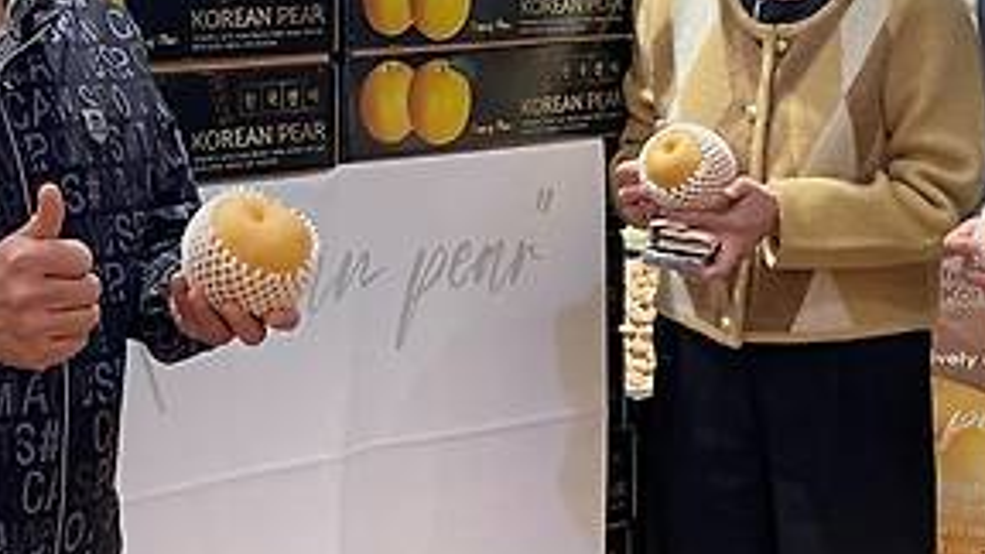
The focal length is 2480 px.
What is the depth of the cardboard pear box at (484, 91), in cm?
301.6
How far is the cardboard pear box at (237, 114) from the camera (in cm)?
274.8
